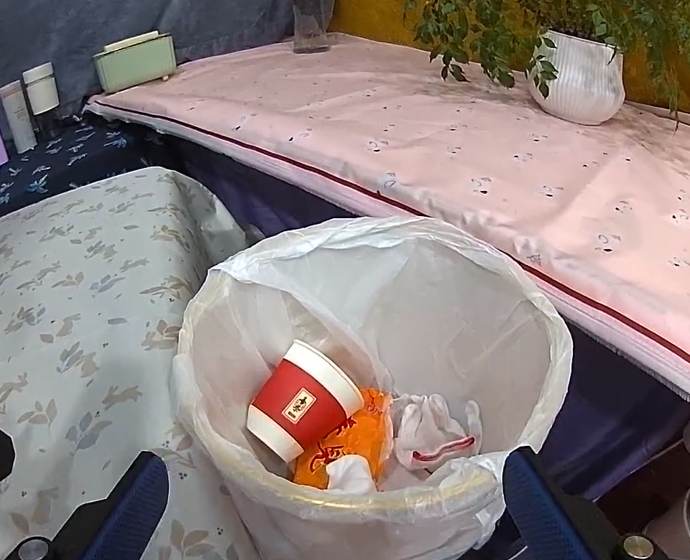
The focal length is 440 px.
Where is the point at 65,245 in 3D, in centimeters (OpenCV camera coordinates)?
(-29.4, -4.6, 40.5)

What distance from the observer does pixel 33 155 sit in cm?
83.7

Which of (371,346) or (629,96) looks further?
(629,96)

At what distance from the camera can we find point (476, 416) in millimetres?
370

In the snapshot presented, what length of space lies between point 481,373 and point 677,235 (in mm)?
239

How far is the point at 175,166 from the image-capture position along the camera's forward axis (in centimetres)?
91.1

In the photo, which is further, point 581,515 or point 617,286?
point 617,286

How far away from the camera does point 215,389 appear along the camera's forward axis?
0.944 ft

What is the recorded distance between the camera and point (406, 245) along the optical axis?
1.210 feet

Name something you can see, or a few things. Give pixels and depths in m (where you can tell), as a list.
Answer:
- flower vase (312,19): 1.046 m
- orange wrapper (334,452)
- red paper cup (302,401): 0.350 m
- potted plant (578,75): 0.531 m
- pink-clothed ledge (549,176): 0.413 m
- white-lined trash bin (448,313): 0.378 m

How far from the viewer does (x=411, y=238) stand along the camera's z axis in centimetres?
36.5

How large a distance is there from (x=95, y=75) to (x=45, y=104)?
0.505 feet

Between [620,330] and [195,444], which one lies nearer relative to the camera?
[195,444]

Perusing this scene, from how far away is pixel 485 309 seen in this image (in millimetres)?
344

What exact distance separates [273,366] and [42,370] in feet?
0.63

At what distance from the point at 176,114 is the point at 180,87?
27.9cm

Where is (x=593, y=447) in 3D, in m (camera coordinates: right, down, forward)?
(0.340, 0.216, 0.505)

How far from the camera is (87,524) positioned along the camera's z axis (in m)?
0.07
